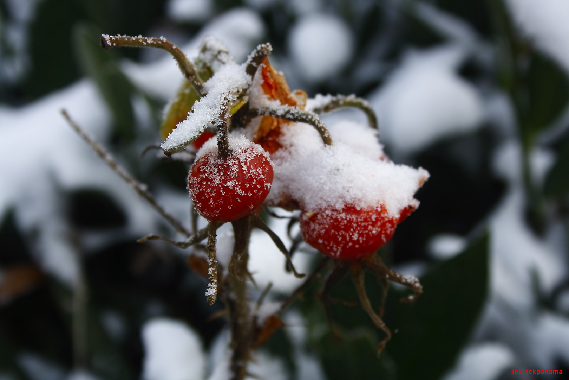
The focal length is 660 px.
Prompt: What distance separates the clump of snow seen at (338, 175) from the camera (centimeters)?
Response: Its depth is about 10.4 cm.

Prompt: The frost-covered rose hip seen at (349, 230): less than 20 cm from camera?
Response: Yep.

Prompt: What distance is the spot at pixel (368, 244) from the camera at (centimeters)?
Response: I'd estimate 10.4 cm.

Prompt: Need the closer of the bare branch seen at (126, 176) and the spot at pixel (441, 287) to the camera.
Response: It looks like the bare branch seen at (126, 176) is nearer.

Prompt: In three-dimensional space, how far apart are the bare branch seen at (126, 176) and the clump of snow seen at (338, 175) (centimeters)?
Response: Just about 3.7 cm.

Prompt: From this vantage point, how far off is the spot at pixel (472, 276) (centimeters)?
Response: About 16.2 cm.

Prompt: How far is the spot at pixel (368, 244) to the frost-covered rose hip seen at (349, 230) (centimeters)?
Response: Straight line: 0.4 cm.

